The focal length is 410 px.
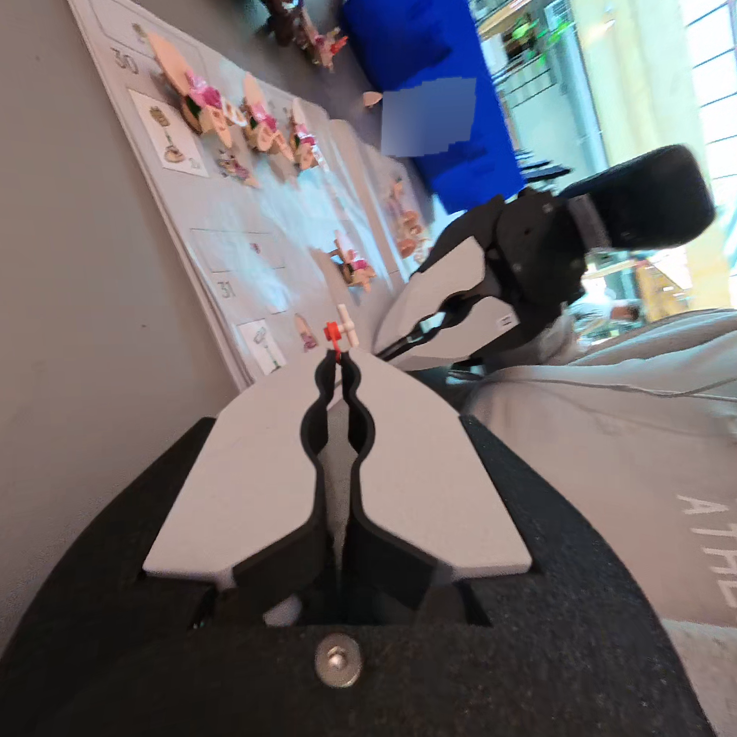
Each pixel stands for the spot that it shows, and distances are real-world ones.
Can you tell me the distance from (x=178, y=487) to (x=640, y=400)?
0.302 metres

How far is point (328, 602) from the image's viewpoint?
0.153 meters

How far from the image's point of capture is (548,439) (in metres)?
0.277

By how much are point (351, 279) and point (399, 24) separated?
317 millimetres

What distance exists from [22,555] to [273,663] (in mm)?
67

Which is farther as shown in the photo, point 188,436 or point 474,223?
point 474,223

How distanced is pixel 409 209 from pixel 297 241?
0.260 metres

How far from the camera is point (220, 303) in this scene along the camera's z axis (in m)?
0.150

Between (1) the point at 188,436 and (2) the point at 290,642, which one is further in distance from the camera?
(1) the point at 188,436

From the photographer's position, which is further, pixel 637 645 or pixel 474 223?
pixel 474 223

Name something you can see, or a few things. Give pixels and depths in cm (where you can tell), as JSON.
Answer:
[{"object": "white T-shaped bar", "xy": [348, 322]}, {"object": "blue box", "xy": [420, 53], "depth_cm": 42.0}, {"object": "open instruction booklet", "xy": [221, 220], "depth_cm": 16.5}]

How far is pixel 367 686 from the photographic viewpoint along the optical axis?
0.047 meters

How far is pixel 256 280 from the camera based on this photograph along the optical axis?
17.4 centimetres

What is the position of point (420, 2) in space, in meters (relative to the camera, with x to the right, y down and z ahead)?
(0.045, -0.336, 0.387)

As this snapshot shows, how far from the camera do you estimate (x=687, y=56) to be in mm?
4860

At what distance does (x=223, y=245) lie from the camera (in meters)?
0.161

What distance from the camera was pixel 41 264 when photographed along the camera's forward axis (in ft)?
0.319

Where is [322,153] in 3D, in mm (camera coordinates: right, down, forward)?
(-33, -144, 275)
